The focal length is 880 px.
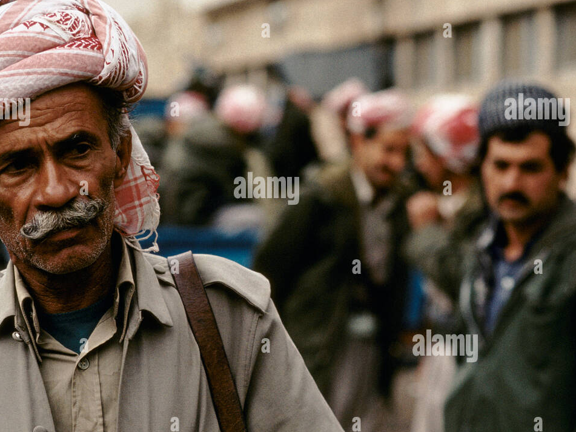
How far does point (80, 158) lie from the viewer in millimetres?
1512

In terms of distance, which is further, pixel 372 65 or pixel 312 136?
pixel 372 65

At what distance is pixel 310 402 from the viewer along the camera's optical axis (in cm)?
166

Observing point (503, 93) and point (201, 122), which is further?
point (201, 122)

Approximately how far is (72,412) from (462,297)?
2.08 metres

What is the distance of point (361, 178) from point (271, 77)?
8858mm

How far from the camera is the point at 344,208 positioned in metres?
4.10

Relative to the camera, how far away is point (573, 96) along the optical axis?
7854mm

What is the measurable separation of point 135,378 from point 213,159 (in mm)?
4289

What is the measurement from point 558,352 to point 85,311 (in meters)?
1.70

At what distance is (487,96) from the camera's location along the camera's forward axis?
3128mm

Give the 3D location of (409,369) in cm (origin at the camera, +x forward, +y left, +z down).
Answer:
(760, -104, 132)

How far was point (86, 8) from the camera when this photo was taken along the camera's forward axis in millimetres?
1551

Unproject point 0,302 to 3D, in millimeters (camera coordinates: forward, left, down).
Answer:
(1553, 509, 153)

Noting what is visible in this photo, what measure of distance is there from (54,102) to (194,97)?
6673 mm

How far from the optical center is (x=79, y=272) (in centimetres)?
157

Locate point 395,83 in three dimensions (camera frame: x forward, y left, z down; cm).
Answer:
(1055, -128, -157)

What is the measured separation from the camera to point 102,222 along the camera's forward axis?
4.98 ft

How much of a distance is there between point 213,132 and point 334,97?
0.85 meters

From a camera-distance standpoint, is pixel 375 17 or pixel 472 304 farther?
pixel 375 17

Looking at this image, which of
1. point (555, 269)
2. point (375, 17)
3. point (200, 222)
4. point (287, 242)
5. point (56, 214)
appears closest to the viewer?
point (56, 214)

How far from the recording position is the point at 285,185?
209 inches

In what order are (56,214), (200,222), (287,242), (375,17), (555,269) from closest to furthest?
1. (56,214)
2. (555,269)
3. (287,242)
4. (200,222)
5. (375,17)
